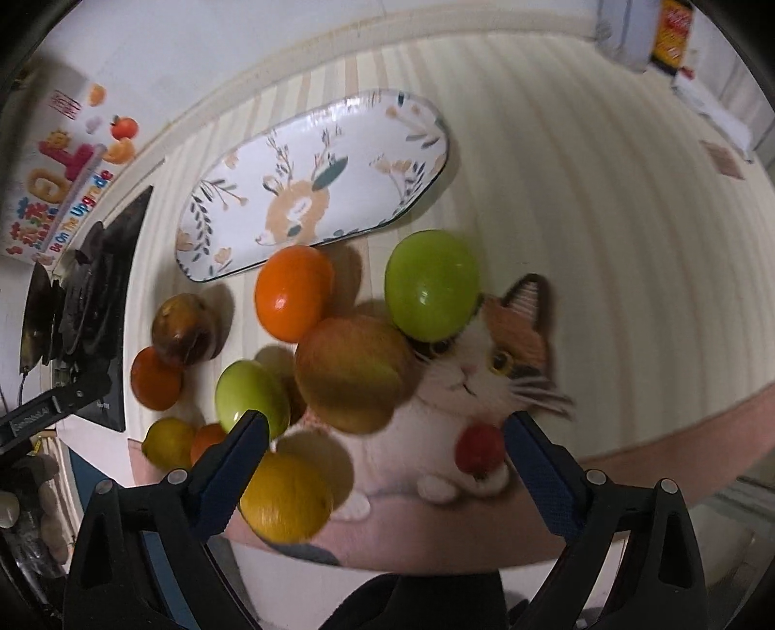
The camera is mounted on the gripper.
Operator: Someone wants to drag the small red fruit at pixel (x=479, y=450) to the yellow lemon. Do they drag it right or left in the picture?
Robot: Left
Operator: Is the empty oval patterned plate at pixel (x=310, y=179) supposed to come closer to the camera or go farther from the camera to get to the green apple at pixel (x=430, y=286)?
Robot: Closer
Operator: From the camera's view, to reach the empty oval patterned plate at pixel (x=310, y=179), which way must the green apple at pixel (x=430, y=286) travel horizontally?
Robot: Left
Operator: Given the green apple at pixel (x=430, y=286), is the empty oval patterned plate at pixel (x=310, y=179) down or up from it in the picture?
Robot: Up
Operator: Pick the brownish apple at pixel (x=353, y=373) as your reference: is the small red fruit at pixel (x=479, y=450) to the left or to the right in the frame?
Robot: Right
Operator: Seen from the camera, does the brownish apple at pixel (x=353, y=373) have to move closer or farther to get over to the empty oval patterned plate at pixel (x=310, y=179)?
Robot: Farther
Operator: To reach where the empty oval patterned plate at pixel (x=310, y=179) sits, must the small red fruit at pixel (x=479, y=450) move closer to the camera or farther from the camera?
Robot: Farther
